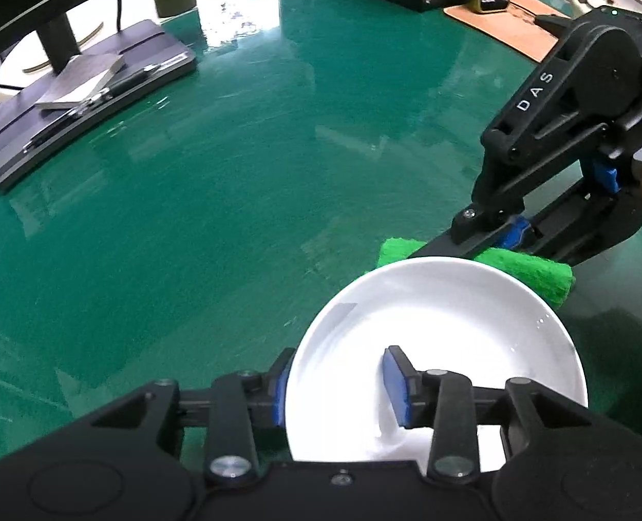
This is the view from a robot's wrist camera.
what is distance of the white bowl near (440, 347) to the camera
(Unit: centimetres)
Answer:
14.2
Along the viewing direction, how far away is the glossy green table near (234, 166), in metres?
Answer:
0.250
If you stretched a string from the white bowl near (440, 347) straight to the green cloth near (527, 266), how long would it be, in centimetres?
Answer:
5.5
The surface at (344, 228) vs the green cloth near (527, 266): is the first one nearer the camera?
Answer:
No.
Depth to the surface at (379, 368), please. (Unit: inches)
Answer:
5.5
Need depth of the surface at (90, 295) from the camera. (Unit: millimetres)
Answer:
202
